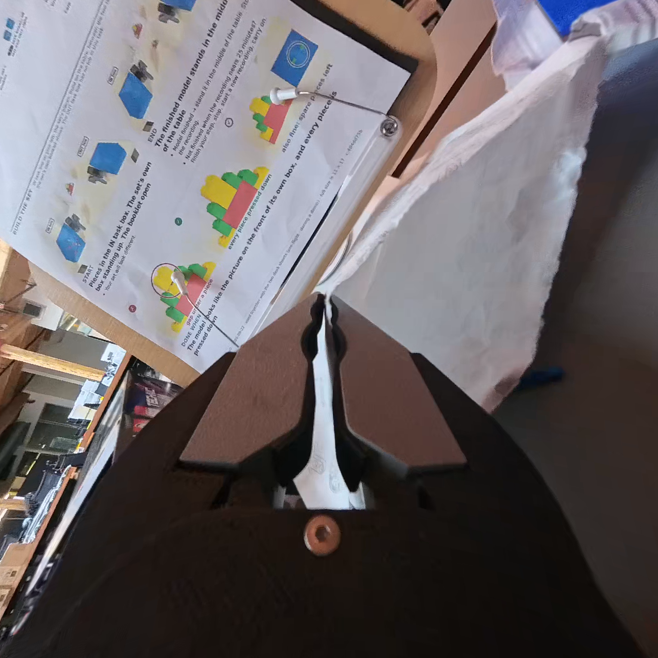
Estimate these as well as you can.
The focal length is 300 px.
<question>farther from camera: the surface at (67, 294) than the surface at (15, 592)?</question>
<answer>No</answer>
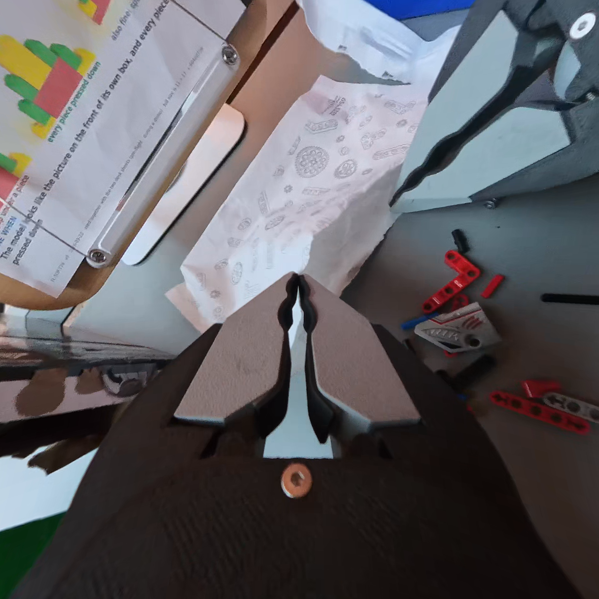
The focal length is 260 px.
<question>farther from camera: the surface at (369, 341) than the surface at (567, 343)?</question>
<answer>No</answer>
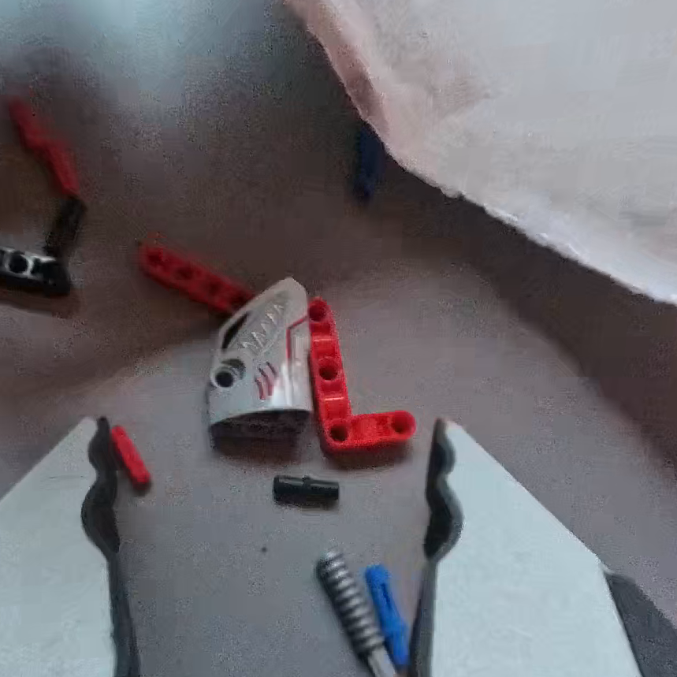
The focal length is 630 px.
<question>farther from camera: the surface at (553, 5) than the surface at (549, 319)?</question>
<answer>No</answer>
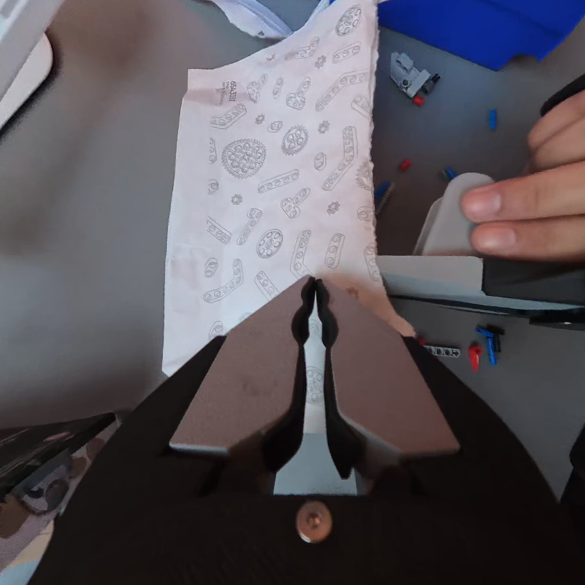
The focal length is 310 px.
<question>farther from camera: the surface at (94, 108) than the surface at (546, 301)?</question>
<answer>Yes</answer>
